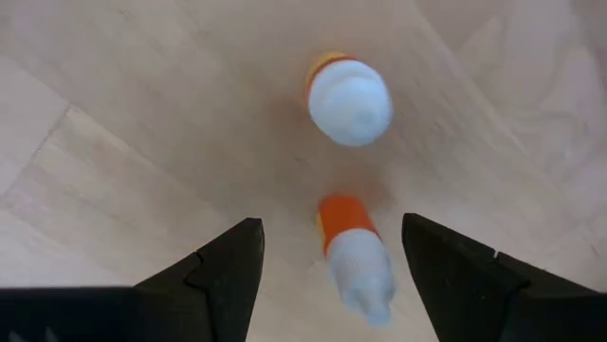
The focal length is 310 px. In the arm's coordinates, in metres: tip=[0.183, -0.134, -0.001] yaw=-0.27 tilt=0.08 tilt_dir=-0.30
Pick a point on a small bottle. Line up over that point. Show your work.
Small bottle: at (357, 256)
Spot straight below the gripper: (334, 224)
Error right in the image ~ 0.004 m
Error up in the image ~ 0.002 m
Image right, in the arm's axes = (cos(yaw), sin(yaw)) = (cos(-0.27), sin(-0.27)) = (0.964, -0.267)
Image up, in the arm's axes = (-sin(yaw), cos(yaw)) = (0.267, 0.964)
Move = error right * image right + error up * image up = 0.004 * (0.964, -0.267) + 0.002 * (0.267, 0.964) = (0.004, 0.001) m
Target = tip + move = (0.183, -0.134) + (0.004, 0.001) = (0.187, -0.133) m
Distance to move = sqrt(0.004**2 + 0.001**2) = 0.004 m
Lined up before moving (within 0.02 m)? 0.004 < 0.02, so yes
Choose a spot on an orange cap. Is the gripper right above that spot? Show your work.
Orange cap: at (342, 215)
Spot straight below the gripper: (334, 224)
Error right in the image ~ 0.003 m
Error up in the image ~ 0.004 m
Image right, in the arm's axes = (cos(yaw), sin(yaw)) = (cos(-0.27), sin(-0.27)) = (0.964, -0.267)
Image up, in the arm's axes = (-sin(yaw), cos(yaw)) = (0.267, 0.964)
Move = error right * image right + error up * image up = 0.003 * (0.964, -0.267) + 0.004 * (0.267, 0.964) = (0.004, 0.003) m
Target = tip + move = (0.183, -0.134) + (0.004, 0.003) = (0.187, -0.131) m
Distance to move = sqrt(0.004**2 + 0.003**2) = 0.005 m
Lined up (within 0.02 m)? 0.005 < 0.02, so yes
